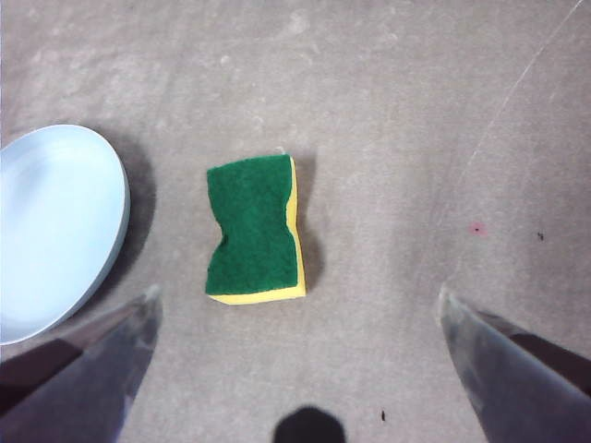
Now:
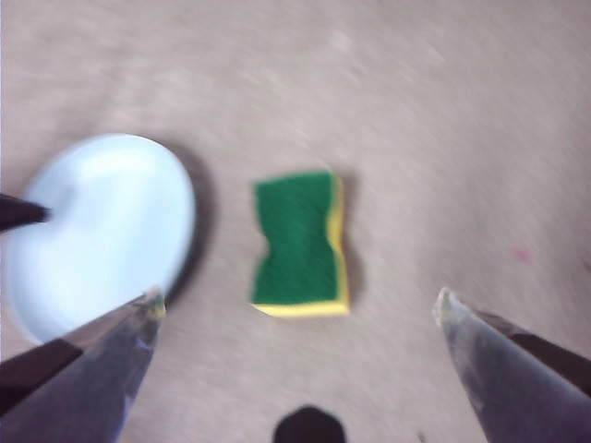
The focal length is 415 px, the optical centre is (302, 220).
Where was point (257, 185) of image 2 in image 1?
[209, 172]
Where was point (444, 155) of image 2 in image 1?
[399, 134]
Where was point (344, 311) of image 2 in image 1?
[303, 295]
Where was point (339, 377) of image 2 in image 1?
[299, 362]
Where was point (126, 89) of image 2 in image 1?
[71, 76]
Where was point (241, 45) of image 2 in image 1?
[191, 29]
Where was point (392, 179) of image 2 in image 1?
[349, 160]
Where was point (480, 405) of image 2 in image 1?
on the gripper
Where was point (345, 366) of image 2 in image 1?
[306, 351]
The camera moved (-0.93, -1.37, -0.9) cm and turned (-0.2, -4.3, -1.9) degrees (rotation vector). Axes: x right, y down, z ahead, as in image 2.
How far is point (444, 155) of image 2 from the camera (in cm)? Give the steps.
Match in image 1: (399, 134)
Lens distortion: small
With the camera's turn undone = (399, 134) rotated by (0.2, 4.3, 1.9) degrees = (435, 135)
Disparity in y = 135 - 155 = -20 px
Pixels from centre = 135 - 220 = -85 px
Depth = (focal length × move down - pixels from centre × move ahead) / disparity = (415 × (-1.37) - (-85) × (-0.9)) / (-20) = (-568.55 - 76.5) / (-20) = -645.05 / (-20) = 32.3 cm
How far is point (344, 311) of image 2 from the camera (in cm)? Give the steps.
Match in image 1: (303, 295)
Lens distortion: small
With the camera's turn undone = (303, 295) rotated by (0.2, 4.3, 1.9) degrees = (332, 294)
Disparity in y = 294 - 311 = -17 px
Pixels from centre = 294 - 220 = 74 px
Depth = (focal length × move down - pixels from centre × move ahead) / disparity = (415 × (-1.37) - 74 × (-0.9)) / (-17) = (-568.55 - (-66.6)) / (-17) = -501.95 / (-17) = 29.5 cm
